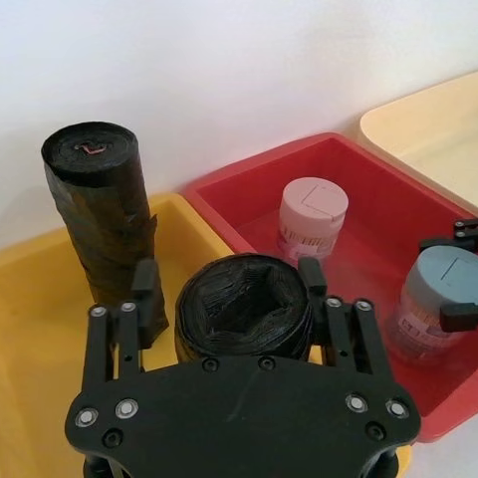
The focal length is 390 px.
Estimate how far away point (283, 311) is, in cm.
14.8
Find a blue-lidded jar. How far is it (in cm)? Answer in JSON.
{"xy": [449, 280], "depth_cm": 24.7}
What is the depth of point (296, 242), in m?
0.31
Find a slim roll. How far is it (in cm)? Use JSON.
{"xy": [100, 220], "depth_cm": 20.0}
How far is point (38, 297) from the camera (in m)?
0.30
